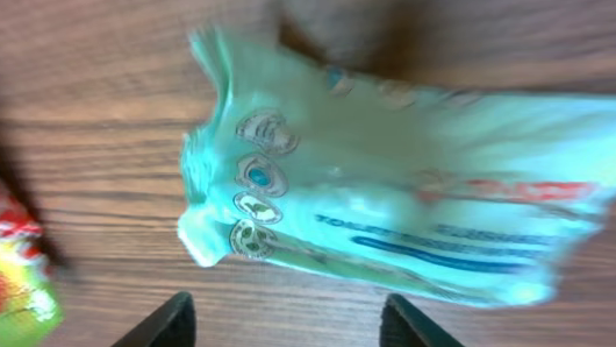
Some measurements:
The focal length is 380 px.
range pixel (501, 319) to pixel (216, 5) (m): 0.16
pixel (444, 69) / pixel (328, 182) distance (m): 0.05
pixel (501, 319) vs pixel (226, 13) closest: pixel (226, 13)
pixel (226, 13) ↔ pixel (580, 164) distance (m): 0.12
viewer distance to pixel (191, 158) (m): 0.14
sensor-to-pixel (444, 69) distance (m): 0.12
